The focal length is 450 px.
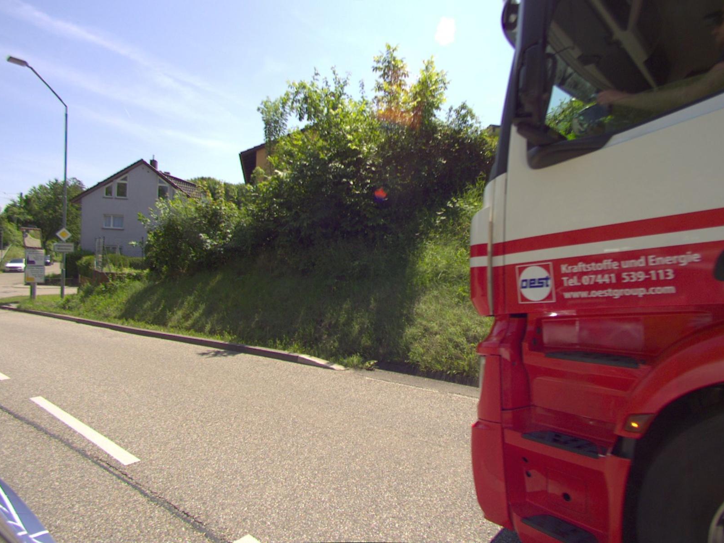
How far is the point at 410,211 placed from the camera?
11.4m

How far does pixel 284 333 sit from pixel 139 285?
8740 millimetres

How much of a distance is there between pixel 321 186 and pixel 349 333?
4.13 metres

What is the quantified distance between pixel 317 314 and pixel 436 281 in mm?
2578

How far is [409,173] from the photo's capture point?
11.8m

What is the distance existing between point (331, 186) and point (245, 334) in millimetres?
3994

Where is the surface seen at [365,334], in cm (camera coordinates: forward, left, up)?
(817, -6, -110)

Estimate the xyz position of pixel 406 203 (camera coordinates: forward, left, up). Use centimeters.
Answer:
(1160, -114, 169)

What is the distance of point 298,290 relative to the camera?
1064 cm

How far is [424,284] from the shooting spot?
8738 millimetres

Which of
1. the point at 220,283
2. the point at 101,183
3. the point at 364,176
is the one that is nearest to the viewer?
the point at 364,176

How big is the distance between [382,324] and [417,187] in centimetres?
423

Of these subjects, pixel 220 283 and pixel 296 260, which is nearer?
pixel 296 260

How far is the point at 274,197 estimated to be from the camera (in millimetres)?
11791

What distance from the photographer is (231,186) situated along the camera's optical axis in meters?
13.0

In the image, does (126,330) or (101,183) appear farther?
(101,183)

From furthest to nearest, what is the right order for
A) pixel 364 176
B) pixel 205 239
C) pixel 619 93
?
pixel 205 239
pixel 364 176
pixel 619 93

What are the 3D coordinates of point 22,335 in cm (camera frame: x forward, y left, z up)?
(1082, 815, -148)

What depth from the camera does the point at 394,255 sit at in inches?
392

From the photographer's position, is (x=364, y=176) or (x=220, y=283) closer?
(x=364, y=176)

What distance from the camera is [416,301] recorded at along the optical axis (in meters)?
8.42

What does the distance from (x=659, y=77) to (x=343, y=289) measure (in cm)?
823

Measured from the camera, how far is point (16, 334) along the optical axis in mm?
10993
